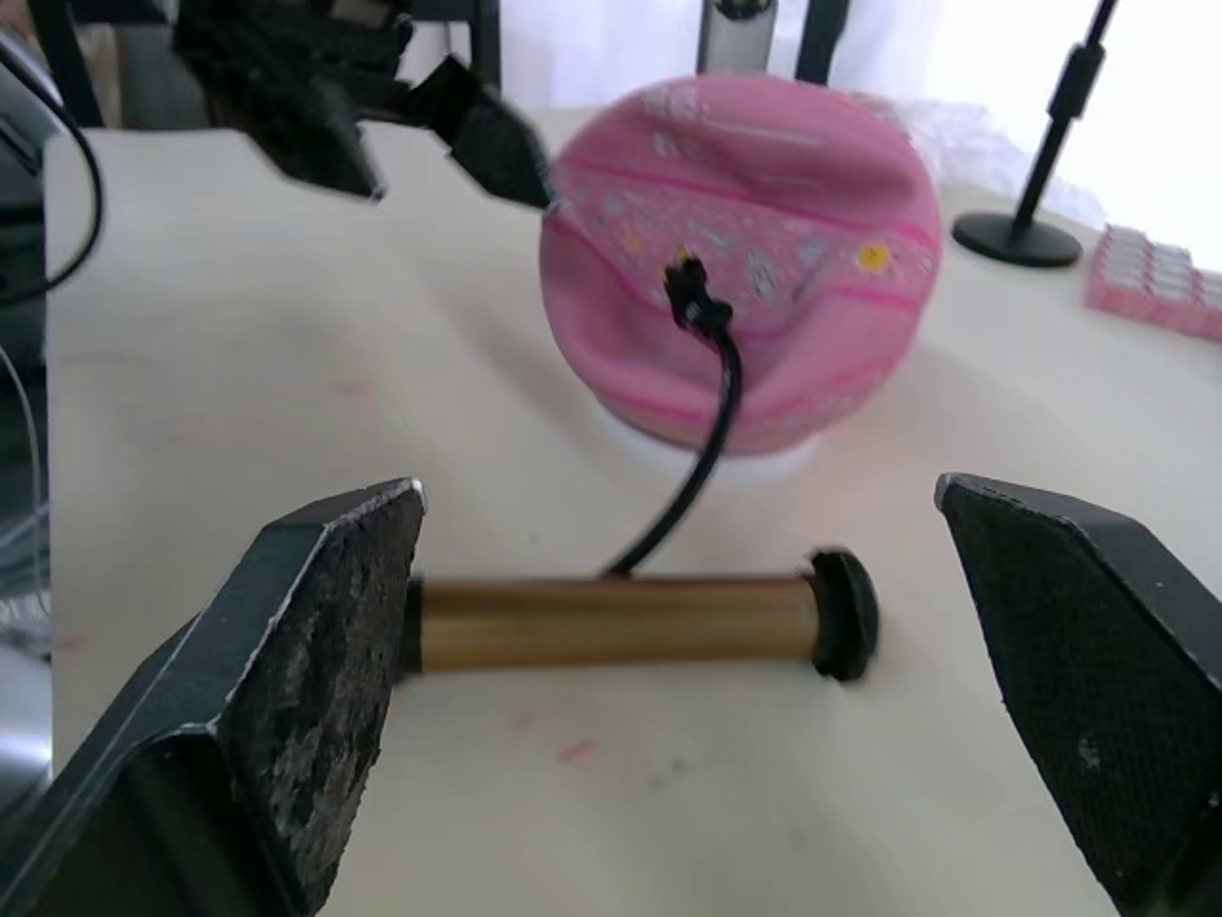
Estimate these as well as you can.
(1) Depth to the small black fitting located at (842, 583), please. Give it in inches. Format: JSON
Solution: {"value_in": 10.1}
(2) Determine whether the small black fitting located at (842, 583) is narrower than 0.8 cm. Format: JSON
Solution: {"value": false}
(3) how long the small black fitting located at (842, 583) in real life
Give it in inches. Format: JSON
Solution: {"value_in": 1.7}
